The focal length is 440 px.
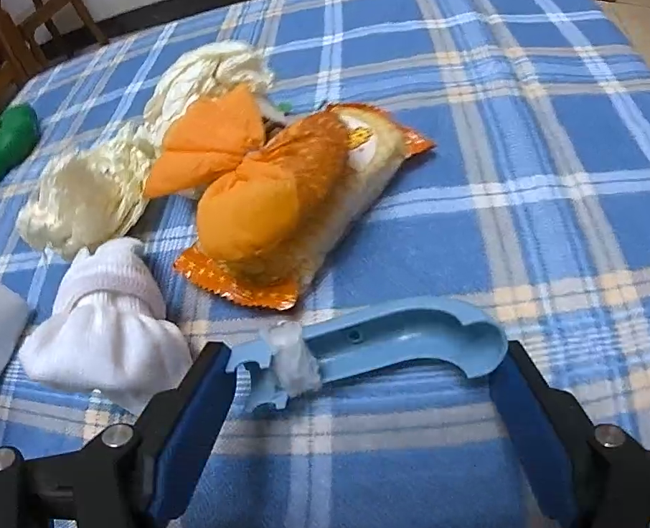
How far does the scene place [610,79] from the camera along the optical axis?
0.182 metres

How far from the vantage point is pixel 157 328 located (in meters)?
0.126

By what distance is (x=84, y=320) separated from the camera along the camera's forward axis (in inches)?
4.48

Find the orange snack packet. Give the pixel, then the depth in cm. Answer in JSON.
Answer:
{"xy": [310, 207], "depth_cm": 13.2}

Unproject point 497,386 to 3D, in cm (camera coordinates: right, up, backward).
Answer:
(4.5, -3.3, -10.7)

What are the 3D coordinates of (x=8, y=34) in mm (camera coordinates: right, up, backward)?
(-1146, 771, -1097)

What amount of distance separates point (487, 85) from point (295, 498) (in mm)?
199

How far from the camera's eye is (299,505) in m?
0.116

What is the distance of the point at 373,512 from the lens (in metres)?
0.110

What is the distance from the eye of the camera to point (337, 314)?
14.9 centimetres

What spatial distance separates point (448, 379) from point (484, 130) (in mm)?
113

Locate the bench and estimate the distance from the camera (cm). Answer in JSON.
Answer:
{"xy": [504, 138], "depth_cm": 17.4}

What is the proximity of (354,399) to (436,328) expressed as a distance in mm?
34

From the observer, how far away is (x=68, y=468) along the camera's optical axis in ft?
0.232

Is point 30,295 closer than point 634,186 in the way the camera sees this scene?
No

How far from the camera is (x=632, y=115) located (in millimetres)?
165

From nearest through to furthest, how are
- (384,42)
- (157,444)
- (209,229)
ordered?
(157,444)
(209,229)
(384,42)

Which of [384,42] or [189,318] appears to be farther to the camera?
[384,42]

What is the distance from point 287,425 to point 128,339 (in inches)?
2.15
